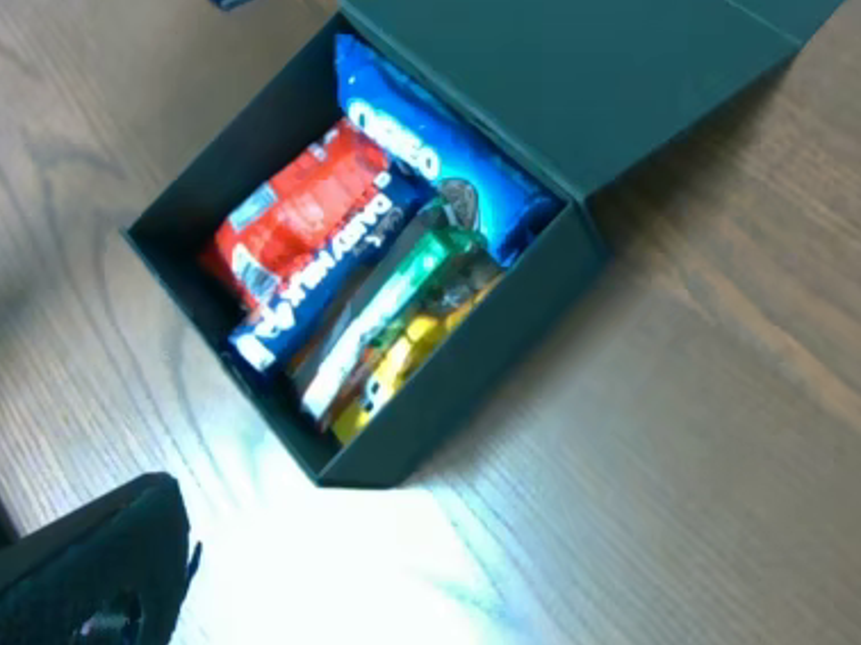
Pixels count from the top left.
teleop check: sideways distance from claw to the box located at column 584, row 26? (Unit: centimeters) right 2.5 centimeters
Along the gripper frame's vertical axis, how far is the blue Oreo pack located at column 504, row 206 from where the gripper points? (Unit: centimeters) down 5.4 centimeters
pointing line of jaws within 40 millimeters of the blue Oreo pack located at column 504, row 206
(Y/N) N
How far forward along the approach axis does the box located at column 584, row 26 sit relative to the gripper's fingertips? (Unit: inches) 14.5 inches
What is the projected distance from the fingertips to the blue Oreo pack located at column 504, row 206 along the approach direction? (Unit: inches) 10.4 inches
